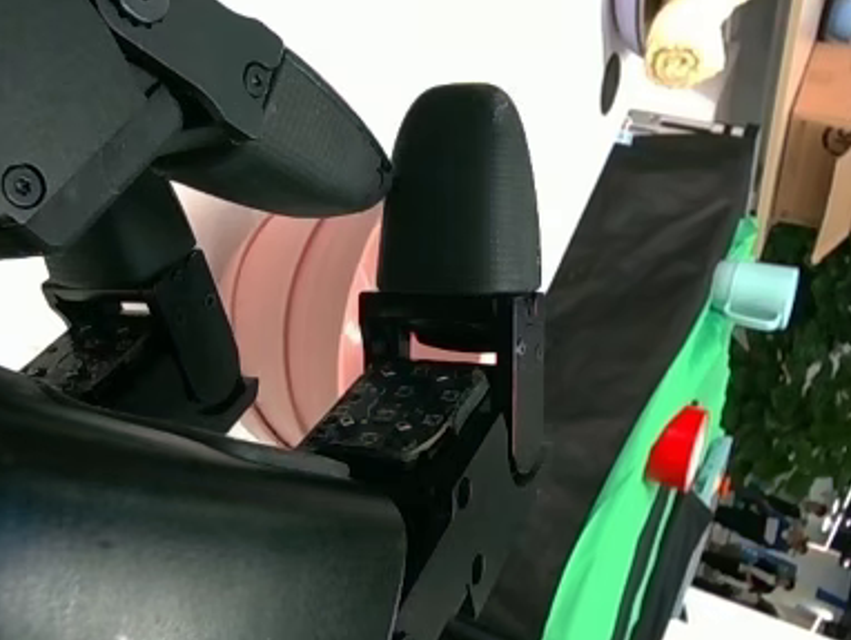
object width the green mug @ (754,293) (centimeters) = 9.5
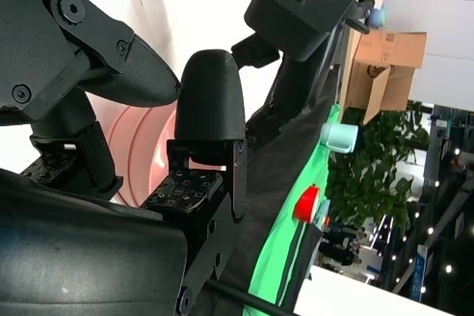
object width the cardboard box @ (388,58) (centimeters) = 32.5
